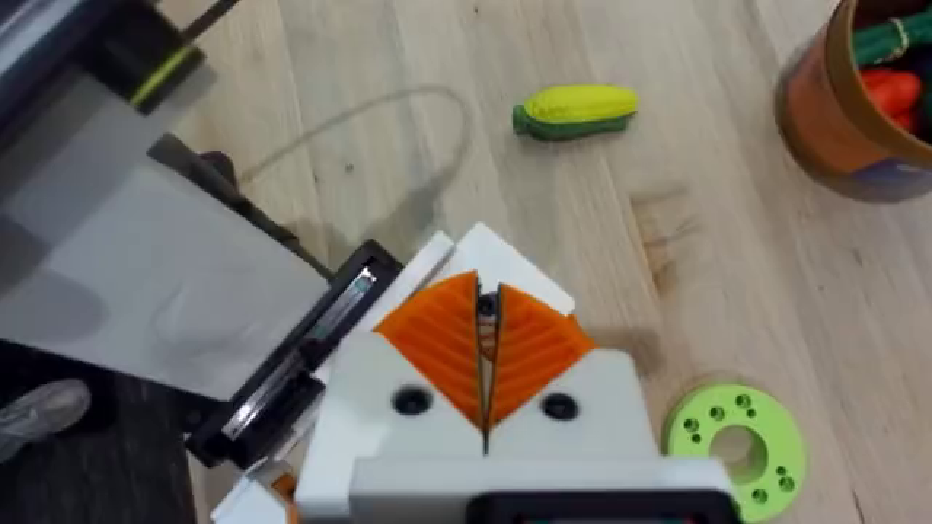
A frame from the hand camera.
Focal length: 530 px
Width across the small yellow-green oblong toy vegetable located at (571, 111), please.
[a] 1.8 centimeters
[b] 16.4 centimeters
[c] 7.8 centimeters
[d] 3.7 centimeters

[d] 3.7 centimeters

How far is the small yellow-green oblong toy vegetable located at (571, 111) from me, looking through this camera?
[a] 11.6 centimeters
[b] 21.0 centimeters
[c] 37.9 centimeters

[c] 37.9 centimeters

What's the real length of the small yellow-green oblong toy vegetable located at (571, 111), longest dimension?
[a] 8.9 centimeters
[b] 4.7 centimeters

[a] 8.9 centimeters

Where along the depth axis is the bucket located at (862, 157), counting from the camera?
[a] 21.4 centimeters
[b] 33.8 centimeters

[b] 33.8 centimeters

